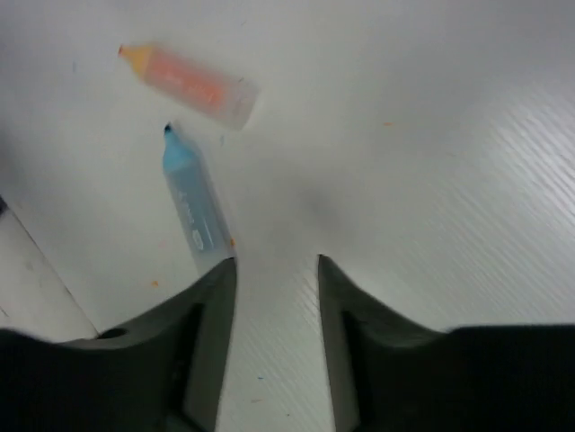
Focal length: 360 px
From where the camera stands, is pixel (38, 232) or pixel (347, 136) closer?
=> Of the two, pixel (38, 232) and pixel (347, 136), the one nearest the camera is pixel (347, 136).
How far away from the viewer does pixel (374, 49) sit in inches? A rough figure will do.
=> Pixel (374, 49) has a depth from the camera of 7 inches.
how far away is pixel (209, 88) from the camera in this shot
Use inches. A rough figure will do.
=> In camera coordinates, pixel (209, 88) has a depth of 9 inches.
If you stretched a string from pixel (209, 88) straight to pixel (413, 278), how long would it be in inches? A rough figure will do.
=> The segment joining pixel (209, 88) and pixel (413, 278) has a length of 6 inches.
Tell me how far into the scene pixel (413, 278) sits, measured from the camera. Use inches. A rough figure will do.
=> The image puts pixel (413, 278) at a depth of 8 inches.
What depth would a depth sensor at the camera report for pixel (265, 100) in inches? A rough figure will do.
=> Pixel (265, 100) sits 8 inches from the camera.
